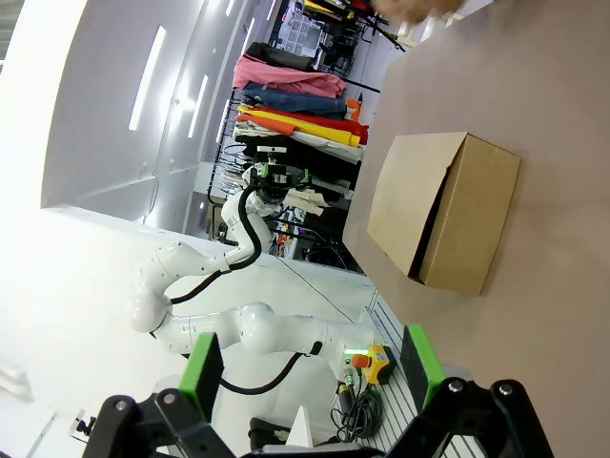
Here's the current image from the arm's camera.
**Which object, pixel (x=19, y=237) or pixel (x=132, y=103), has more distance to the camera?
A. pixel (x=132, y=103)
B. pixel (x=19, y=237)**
A

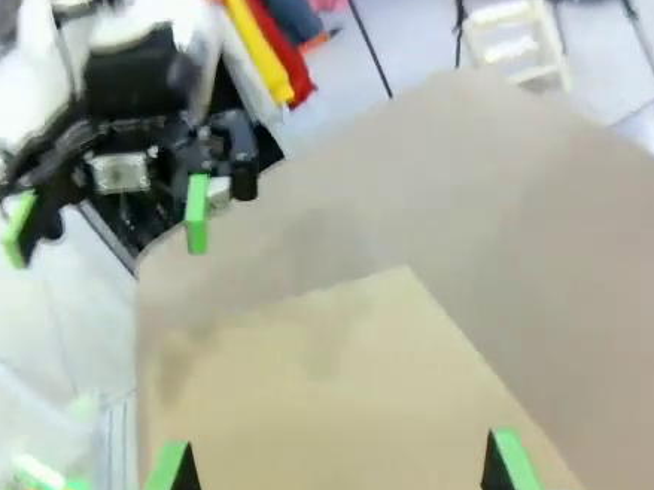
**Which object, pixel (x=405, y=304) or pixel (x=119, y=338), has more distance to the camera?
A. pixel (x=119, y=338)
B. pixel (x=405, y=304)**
A

